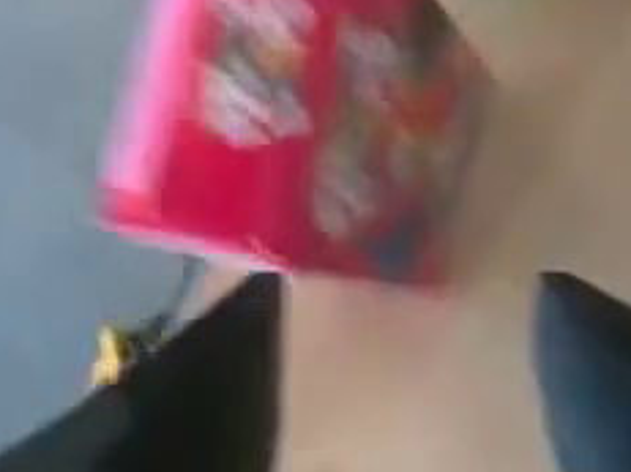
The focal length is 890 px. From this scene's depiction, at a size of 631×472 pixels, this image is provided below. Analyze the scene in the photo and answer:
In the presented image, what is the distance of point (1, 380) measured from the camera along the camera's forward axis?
5.142ft

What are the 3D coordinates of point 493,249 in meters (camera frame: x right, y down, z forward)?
(0.053, 0.004, 0.263)

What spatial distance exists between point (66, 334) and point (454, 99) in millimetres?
1384

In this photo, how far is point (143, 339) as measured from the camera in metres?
1.465

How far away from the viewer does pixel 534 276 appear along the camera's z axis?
25.8cm

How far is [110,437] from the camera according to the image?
6.6cm

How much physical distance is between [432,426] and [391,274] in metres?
0.062

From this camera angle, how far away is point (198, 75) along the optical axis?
161 millimetres

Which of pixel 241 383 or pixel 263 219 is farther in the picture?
pixel 263 219

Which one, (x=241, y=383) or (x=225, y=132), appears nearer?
(x=241, y=383)

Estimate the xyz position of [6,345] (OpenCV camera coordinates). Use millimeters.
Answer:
(-535, 187, 1570)

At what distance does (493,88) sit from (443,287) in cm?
6.2

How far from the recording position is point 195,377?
7.6 cm

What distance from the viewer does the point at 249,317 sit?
91 millimetres

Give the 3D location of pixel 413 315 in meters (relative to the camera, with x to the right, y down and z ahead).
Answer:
(0.030, 0.024, 0.270)

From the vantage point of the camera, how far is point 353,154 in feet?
0.603

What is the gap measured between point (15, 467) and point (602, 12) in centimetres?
23.8

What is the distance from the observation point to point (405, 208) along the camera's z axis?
0.222m

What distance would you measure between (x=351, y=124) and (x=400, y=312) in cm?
10.5

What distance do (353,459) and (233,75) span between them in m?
0.151
